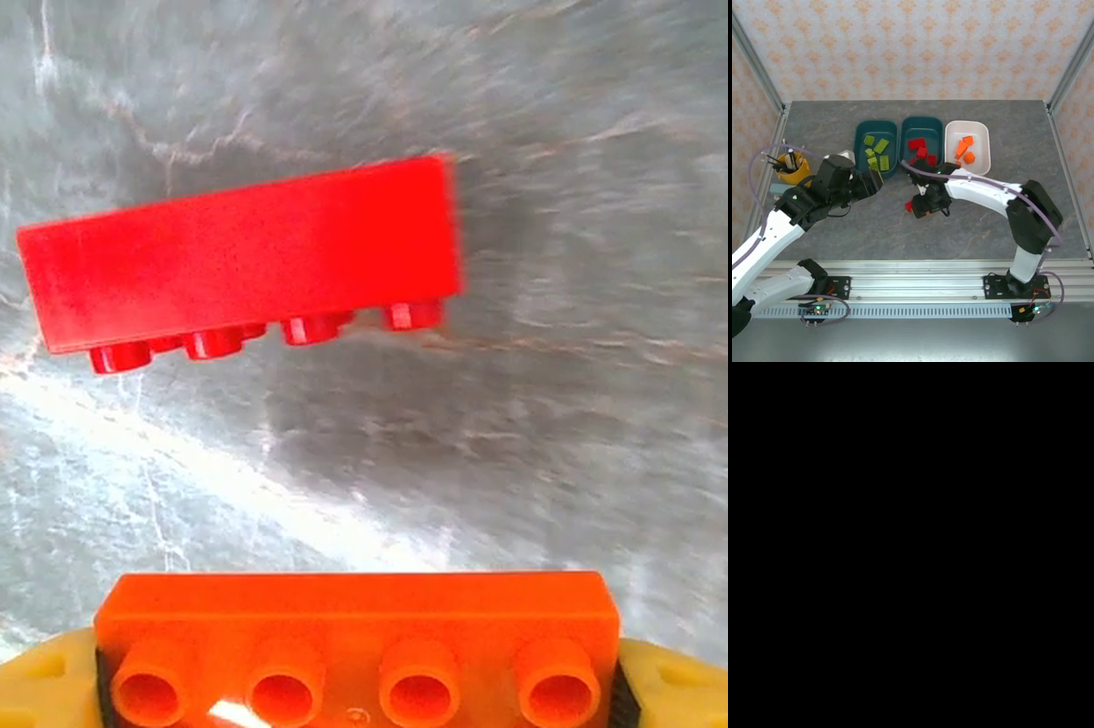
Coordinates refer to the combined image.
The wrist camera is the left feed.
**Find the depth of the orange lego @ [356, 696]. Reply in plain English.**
The estimated depth of the orange lego @ [356, 696] from the camera is 8.3 centimeters.

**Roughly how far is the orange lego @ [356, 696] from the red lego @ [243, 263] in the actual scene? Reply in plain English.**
In the real scene, the orange lego @ [356, 696] and the red lego @ [243, 263] are separated by 6.0 centimeters, point to point.

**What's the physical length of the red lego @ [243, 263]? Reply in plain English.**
The estimated length of the red lego @ [243, 263] is 6.4 centimeters.

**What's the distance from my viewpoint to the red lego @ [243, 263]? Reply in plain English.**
The red lego @ [243, 263] has a depth from the camera of 9.8 centimeters.

